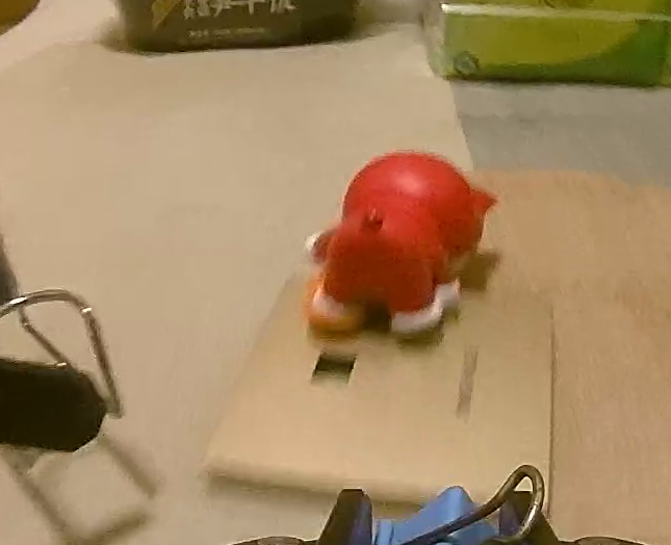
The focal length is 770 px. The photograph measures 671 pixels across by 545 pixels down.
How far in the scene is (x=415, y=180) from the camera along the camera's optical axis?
0.774 ft

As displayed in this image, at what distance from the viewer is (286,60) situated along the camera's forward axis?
47.5 cm

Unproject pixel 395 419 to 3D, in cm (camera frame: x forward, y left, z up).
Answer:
(20.0, -1.5, -3.8)

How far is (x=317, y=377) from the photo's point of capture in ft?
0.71

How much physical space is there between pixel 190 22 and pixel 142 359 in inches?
12.83

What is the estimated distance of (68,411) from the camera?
0.508ft

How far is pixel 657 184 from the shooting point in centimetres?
32.1

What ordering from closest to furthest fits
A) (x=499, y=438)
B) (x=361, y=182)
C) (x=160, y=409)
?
(x=499, y=438), (x=160, y=409), (x=361, y=182)

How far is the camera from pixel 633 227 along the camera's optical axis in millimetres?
290

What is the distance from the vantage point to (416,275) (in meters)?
0.22

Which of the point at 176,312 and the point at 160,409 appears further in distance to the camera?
the point at 176,312

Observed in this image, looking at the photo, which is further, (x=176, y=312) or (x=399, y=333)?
(x=176, y=312)

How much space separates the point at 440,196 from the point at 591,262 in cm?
7.4

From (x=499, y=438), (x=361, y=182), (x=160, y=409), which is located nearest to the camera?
(x=499, y=438)

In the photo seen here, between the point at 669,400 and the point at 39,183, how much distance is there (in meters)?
0.29

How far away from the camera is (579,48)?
1.347 ft

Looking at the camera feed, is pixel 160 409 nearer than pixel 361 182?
Yes

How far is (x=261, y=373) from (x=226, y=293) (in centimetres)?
5.5

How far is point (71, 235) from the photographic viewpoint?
0.31 metres

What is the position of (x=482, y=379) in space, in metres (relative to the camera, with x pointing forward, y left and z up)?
(0.211, -0.040, -0.029)

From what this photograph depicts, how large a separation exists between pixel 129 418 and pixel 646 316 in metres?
0.17

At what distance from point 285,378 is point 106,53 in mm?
382

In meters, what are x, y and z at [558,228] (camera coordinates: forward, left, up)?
(0.291, -0.085, 0.018)
